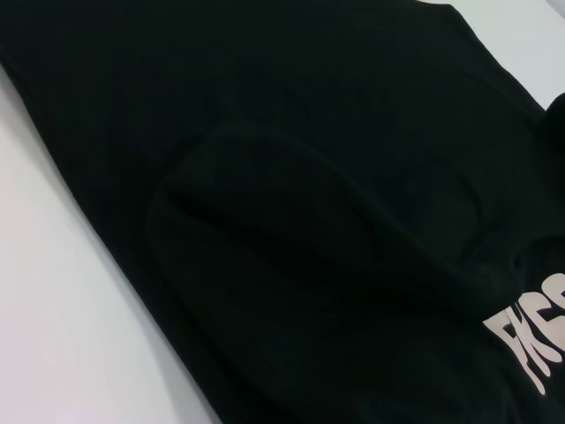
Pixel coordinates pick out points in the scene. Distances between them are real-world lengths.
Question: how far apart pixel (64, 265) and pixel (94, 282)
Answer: 0.5 inches

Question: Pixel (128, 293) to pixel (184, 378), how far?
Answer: 1.7 inches

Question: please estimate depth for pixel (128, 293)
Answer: 8.9 inches

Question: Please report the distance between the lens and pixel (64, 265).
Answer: 8.7 inches

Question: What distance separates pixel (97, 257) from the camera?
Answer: 9.0 inches

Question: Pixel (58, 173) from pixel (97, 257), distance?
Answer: 1.9 inches

